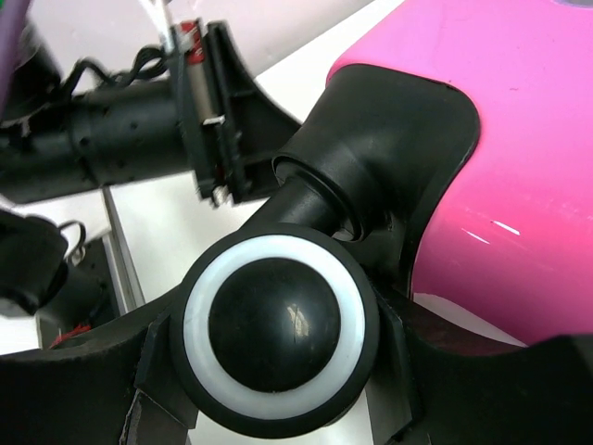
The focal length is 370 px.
further back: pixel (x=7, y=187) or pixel (x=418, y=151) ... pixel (x=7, y=187)
pixel (x=335, y=34) distance from viewpoint (centimetres) ... 61.0
distance from camera to pixel (x=166, y=270) (centimetres) ... 43.8
farther target (pixel (x=270, y=117), pixel (x=366, y=336)) ... pixel (x=270, y=117)
